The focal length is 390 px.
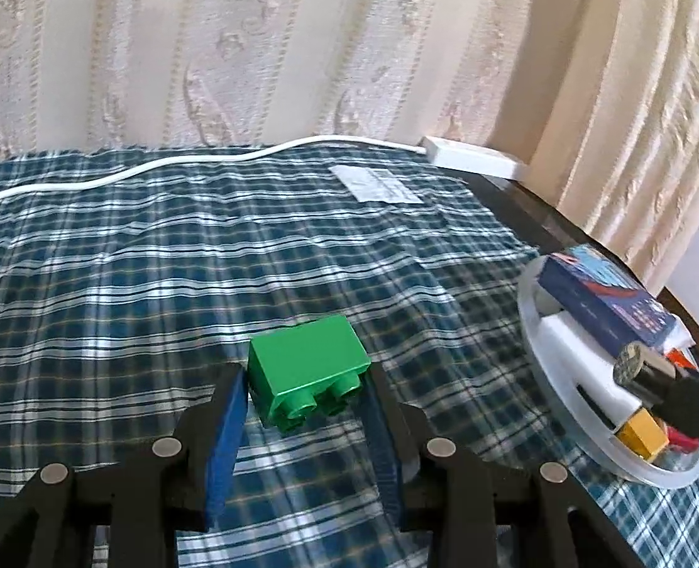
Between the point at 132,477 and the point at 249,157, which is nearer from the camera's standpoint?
the point at 132,477

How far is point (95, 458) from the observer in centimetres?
13.1

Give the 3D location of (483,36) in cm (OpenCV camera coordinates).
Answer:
(18.8, -32.1, 41.2)

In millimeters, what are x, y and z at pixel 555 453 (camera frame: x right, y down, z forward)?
(127, 100, 192)

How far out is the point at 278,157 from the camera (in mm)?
406

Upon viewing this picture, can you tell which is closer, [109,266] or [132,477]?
[132,477]

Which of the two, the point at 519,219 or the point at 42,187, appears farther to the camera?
the point at 519,219

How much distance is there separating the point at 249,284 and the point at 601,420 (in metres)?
0.23

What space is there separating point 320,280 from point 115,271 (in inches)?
5.40

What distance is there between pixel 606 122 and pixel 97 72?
716mm

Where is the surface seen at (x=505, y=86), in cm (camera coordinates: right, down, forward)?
(24.4, -29.1, 49.5)

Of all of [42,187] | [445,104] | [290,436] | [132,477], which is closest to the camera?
[132,477]

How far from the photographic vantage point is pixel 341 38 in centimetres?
34.6

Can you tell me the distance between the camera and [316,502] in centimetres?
14.9

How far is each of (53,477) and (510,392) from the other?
236 mm

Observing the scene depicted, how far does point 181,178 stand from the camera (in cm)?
32.3

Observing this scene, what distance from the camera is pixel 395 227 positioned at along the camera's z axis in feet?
1.09

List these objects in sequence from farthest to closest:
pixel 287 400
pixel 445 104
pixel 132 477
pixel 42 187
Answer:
pixel 445 104
pixel 42 187
pixel 287 400
pixel 132 477

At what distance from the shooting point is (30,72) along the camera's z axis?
0.741 ft

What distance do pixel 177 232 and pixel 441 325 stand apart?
0.20 meters

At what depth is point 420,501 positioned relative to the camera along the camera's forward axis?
7.0 centimetres

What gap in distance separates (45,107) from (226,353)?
31.7 centimetres

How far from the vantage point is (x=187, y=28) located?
287 mm
